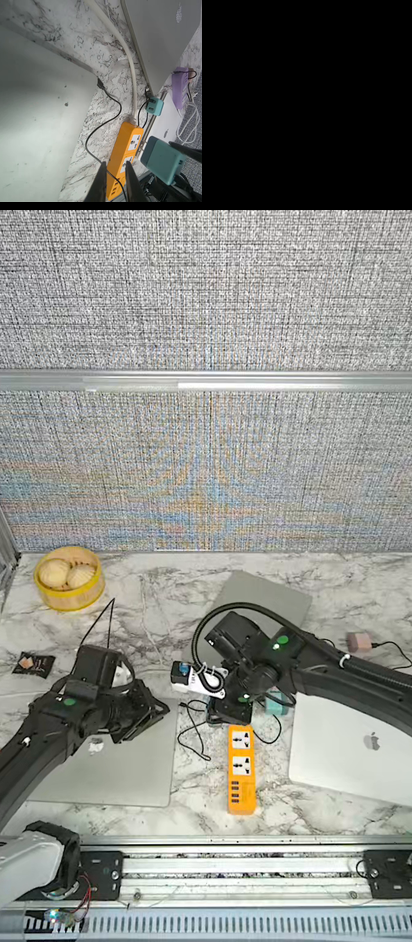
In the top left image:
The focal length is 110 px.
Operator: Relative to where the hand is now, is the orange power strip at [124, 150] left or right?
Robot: Going by the photo, right.
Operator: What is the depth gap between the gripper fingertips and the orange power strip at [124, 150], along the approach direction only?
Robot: Around 9.8cm to go.
